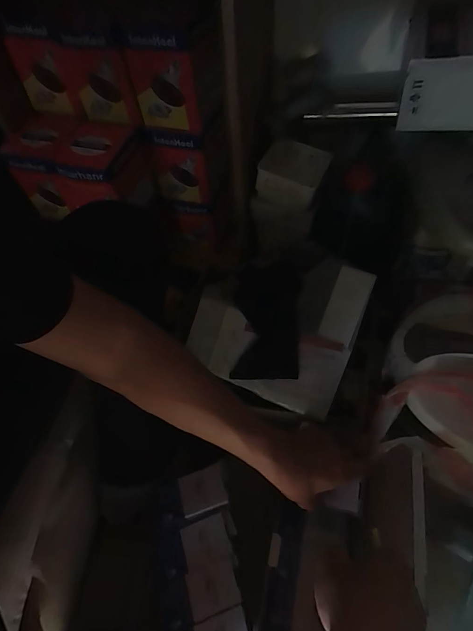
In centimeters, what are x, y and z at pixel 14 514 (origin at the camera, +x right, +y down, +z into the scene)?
(-32.4, 28.6, 54.3)

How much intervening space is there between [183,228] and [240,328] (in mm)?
364

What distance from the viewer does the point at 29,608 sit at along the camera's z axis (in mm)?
524

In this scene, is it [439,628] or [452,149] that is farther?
[439,628]

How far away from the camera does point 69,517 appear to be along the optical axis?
562 mm

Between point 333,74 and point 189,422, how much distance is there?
597mm

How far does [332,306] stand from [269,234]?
0.230 metres

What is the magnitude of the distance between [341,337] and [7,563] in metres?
0.570

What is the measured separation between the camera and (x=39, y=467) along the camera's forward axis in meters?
0.568

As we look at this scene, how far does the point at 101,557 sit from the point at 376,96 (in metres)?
0.838

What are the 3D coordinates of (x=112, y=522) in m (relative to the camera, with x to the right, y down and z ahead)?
(-0.189, 0.309, 0.572)

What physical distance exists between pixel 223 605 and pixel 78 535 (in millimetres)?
230

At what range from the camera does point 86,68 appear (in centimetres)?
57.3

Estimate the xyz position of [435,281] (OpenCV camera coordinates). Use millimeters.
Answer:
(351, -63, 636)

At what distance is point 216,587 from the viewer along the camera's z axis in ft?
1.798

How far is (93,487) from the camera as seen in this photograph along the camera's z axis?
0.578m

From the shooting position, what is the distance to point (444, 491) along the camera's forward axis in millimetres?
631

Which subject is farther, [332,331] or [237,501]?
[237,501]

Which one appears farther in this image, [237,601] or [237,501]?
[237,501]

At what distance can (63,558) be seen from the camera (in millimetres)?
544

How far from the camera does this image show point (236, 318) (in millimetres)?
577
